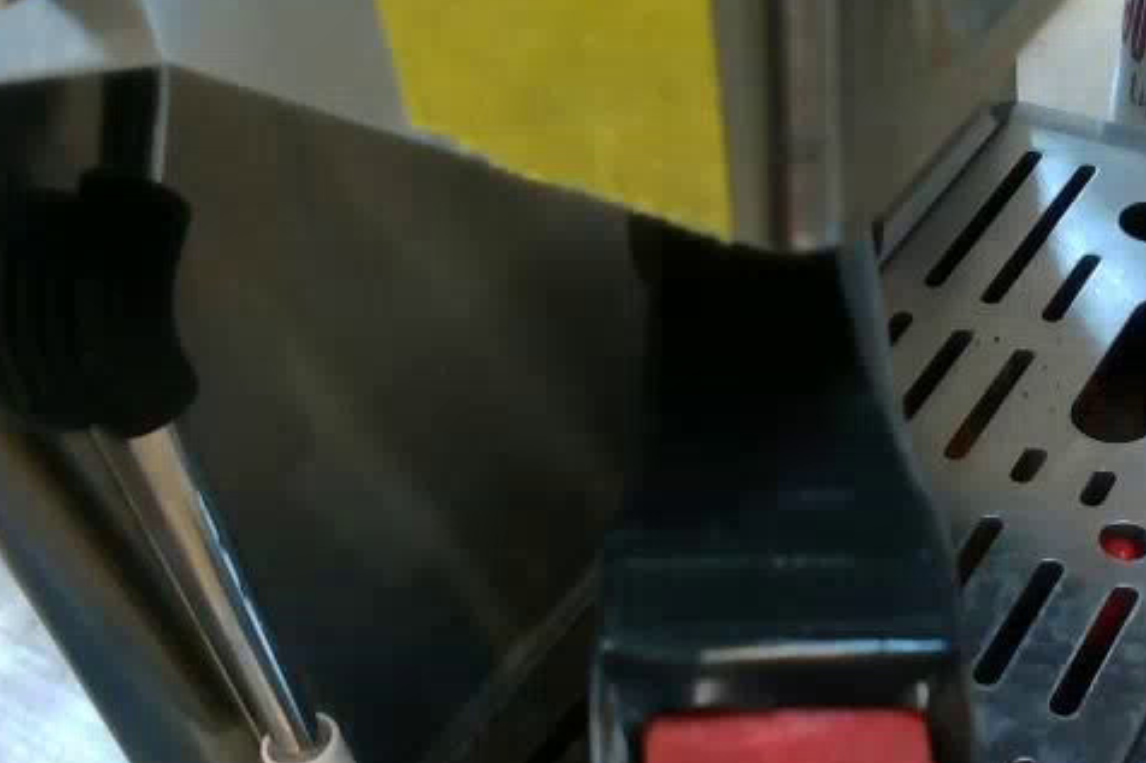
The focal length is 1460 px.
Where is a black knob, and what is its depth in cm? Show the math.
Position in the image: (63, 297)
Edge pixels: (65, 192), (75, 430)
Span in pixels = sqrt((75 - 65)**2 + (430 - 192)**2) = 238 px
Actual span ~ 2.6 cm
Depth = focal length * actual span / span in pixels = 1460 * 2.6 / 238 = 15.9 cm
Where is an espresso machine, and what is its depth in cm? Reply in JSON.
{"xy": [412, 429], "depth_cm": 23.5}
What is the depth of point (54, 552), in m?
0.191
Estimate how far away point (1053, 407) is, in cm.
33.2
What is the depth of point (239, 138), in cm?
18.6
